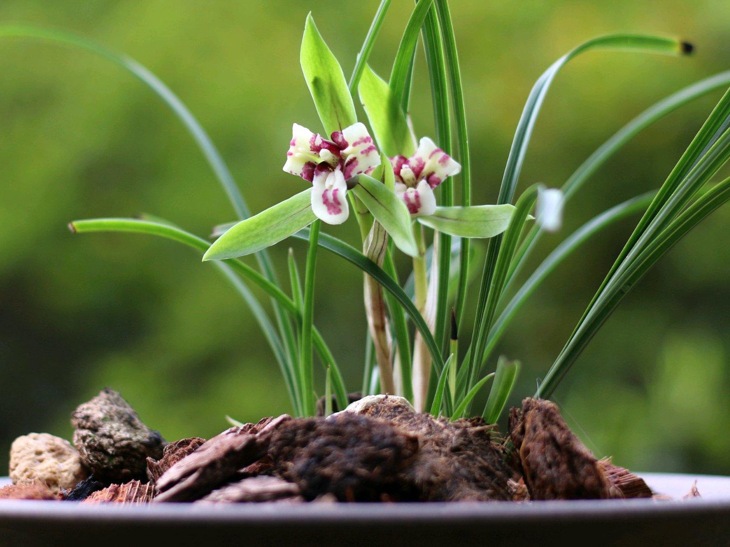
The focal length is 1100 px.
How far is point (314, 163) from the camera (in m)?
0.272
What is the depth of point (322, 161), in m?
0.269
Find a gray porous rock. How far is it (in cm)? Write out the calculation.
Location: (113, 438)
Endpoints: (85, 402), (145, 478)
Size in the image = √((145 - 85)² + (478 - 402)²) = 97 px
Physical size ≈ 2.6 cm
Depth = focal length · physical size / size in the image = 1100 · 2.6 / 97 = 29.5 cm
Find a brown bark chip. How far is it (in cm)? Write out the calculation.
Location: (451, 454)
Endpoints: (366, 404), (523, 498)
Size in the image = √((523 - 366)² + (498 - 404)²) = 183 px
Physical size ≈ 4.2 cm
Depth = focal length · physical size / size in the image = 1100 · 4.2 / 183 = 25.2 cm
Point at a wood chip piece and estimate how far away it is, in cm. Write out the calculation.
Location: (216, 461)
Endpoints: (155, 499), (290, 416)
Size in the image = √((290 - 155)² + (499 - 416)²) = 158 px
Physical size ≈ 3.4 cm
Depth = focal length · physical size / size in the image = 1100 · 3.4 / 158 = 23.7 cm
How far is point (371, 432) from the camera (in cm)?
23.2
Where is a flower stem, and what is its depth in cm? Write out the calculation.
Location: (309, 317)
Endpoints: (307, 414), (313, 221)
Size in the image = √((313 - 307)² + (414 - 221)²) = 193 px
Physical size ≈ 5.1 cm
Depth = focal length · physical size / size in the image = 1100 · 5.1 / 193 = 29.1 cm
